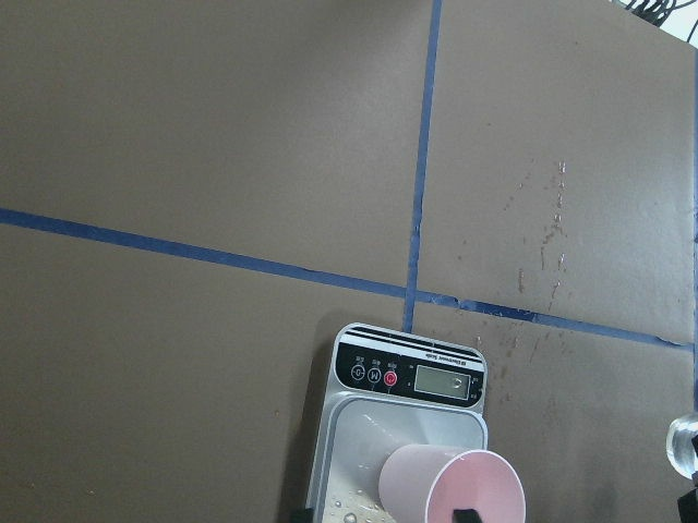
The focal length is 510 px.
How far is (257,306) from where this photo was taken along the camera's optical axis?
398 mm

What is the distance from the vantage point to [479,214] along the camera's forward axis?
0.496 metres

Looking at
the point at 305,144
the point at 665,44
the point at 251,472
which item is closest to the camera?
the point at 251,472

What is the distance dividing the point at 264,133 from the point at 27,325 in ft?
0.730

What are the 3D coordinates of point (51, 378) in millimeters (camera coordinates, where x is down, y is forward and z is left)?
(76, 337, 198)

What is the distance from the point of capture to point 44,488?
0.327 meters

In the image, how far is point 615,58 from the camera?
23.88 inches

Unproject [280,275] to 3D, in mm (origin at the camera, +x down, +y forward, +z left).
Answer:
(9, 408, 55)

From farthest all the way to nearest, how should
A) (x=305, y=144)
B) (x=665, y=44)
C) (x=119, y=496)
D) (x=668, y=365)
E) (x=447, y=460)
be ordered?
(x=665, y=44) > (x=668, y=365) > (x=305, y=144) > (x=119, y=496) > (x=447, y=460)

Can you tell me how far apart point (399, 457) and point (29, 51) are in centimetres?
39.2

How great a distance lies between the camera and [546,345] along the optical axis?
20.01 inches

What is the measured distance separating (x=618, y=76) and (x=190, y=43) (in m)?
0.494

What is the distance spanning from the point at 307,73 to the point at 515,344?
1.046 feet

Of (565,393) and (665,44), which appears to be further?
(665,44)

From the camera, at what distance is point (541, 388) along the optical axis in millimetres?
499

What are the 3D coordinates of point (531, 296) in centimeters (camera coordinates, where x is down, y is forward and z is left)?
(3.3, 50.9, -18.3)

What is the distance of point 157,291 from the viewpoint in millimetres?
370

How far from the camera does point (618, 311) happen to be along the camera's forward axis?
55.5 cm

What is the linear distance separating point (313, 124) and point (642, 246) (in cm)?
40.9

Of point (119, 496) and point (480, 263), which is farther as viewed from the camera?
point (480, 263)

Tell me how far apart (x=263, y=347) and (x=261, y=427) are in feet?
0.199

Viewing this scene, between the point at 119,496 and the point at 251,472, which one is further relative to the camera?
the point at 251,472

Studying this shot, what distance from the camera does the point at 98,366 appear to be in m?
0.349
